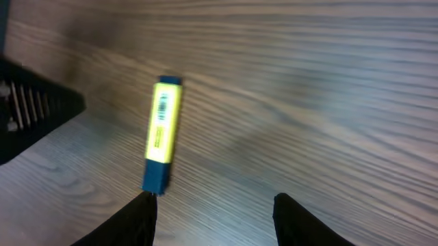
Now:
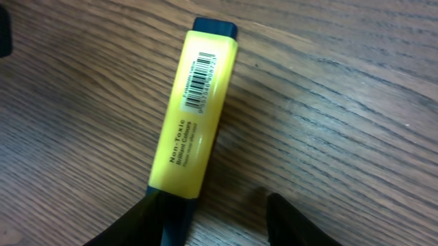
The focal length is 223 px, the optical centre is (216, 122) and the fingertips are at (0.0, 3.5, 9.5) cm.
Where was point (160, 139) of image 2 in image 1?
[148, 136]
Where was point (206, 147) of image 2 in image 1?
[169, 138]
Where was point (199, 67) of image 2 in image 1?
[162, 101]
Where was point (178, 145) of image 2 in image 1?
[157, 138]
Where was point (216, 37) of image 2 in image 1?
[168, 85]
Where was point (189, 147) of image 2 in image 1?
[161, 138]
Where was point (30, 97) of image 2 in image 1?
[90, 118]
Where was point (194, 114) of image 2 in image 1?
[162, 123]
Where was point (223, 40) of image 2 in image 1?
[171, 86]
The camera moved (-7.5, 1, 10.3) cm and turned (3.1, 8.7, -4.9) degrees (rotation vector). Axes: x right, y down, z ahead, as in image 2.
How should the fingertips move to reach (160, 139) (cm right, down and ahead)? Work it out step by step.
In image 1: (148, 136)
Lens distortion: small
Corrected for the turn = (148, 136) rotated by (-3.1, -8.7, 4.9) degrees = (107, 142)
Disparity in x = 107 − 160 = -53 px
Pixels from centre = 107 − 216 = -109 px
Depth = (focal length × move right − pixels from centre × move ahead) ÷ disparity = (223 × (-7.5) − (-109) × 10.3) ÷ (-53) = (-1672.5 − (-1122.7)) ÷ (-53) = -549.8 ÷ (-53) = 10.4 cm
Right of the camera = (x − centre x) × depth ÷ focal length = (160 − 216) × 10.4 ÷ 223 = -2.6 cm
Down from the camera = (y − centre y) × depth ÷ focal length = (139 − 122) × 10.4 ÷ 223 = 0.8 cm
Offset = (right, down, depth) − fingertips = (-2.6, 0.8, 10.4) − (0.0, 3.5, 9.5) = (-2.6, -2.7, 0.9) cm
Would closing now pinch that exact spot? no
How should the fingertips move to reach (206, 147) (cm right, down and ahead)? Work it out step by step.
In image 1: (169, 138)
Lens distortion: small
Corrected for the turn = (169, 138) rotated by (-3.1, -8.7, 4.9) degrees = (130, 145)
Disparity in x = 130 − 206 = -76 px
Pixels from centre = 130 − 216 = -86 px
Depth = (focal length × move right − pixels from centre × move ahead) ÷ disparity = (223 × (-7.5) − (-86) × 10.3) ÷ (-76) = (-1672.5 − (-885.8)) ÷ (-76) = -786.7 ÷ (-76) = 10.4 cm
Right of the camera = (x − centre x) × depth ÷ focal length = (206 − 216) × 10.4 ÷ 223 = -0.5 cm
Down from the camera = (y − centre y) × depth ÷ focal length = (147 − 122) × 10.4 ÷ 223 = 1.2 cm
Offset = (right, down, depth) − fingertips = (-0.5, 1.2, 10.4) − (0.0, 3.5, 9.5) = (-0.5, -2.3, 0.9) cm
Would closing now pinch that exact spot? no
